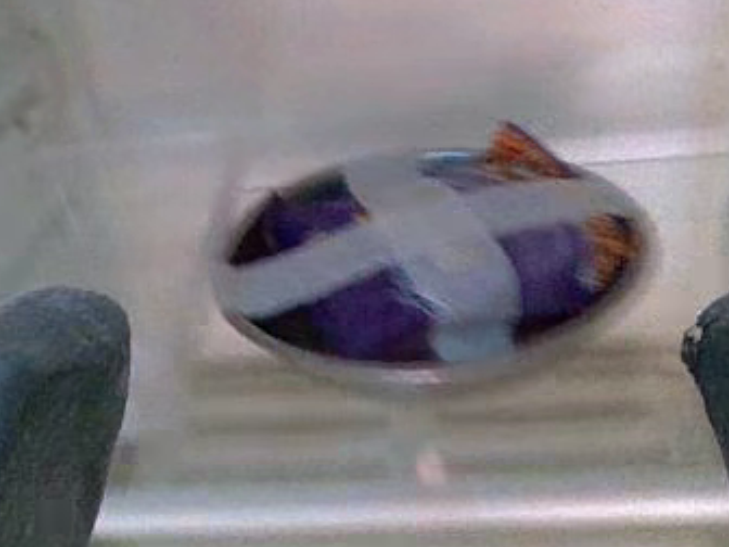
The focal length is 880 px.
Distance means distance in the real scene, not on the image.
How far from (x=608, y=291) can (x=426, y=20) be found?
0.592 feet

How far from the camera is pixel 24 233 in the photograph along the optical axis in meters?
0.371

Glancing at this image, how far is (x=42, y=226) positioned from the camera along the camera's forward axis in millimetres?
385

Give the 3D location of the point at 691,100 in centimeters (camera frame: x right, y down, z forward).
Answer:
(15.8, -8.4, 42.6)

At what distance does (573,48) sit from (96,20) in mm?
237

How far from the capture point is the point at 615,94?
43.1 cm

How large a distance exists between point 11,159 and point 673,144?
30.6 cm

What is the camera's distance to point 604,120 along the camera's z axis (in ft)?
1.436

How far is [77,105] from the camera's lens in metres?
0.439

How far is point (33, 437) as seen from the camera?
7.2 centimetres

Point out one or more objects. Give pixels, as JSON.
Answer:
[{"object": "round dark package", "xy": [428, 257]}]

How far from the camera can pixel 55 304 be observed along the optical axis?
0.091m

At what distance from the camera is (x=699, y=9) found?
40.7 centimetres

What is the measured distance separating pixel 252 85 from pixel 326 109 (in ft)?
0.129

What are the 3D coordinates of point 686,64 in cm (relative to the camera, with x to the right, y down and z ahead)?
(15.4, -10.0, 41.9)
